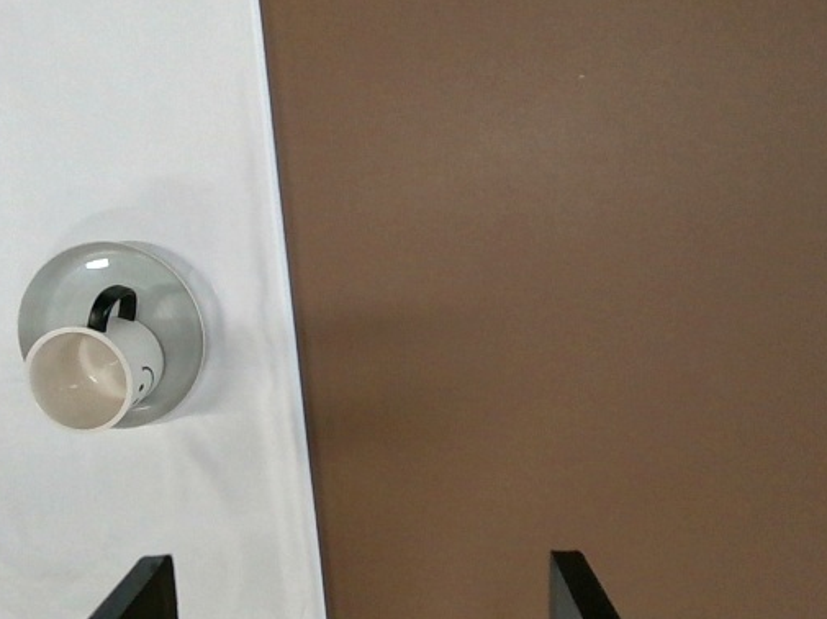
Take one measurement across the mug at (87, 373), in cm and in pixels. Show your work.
Real size ≈ 11.3 cm
Edges: (41, 407), (148, 329)
Size in the image = √((148 - 41)² + (407 - 329)²) = 132 px
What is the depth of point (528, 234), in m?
0.593
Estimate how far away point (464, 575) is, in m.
0.655
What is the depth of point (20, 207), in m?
0.609
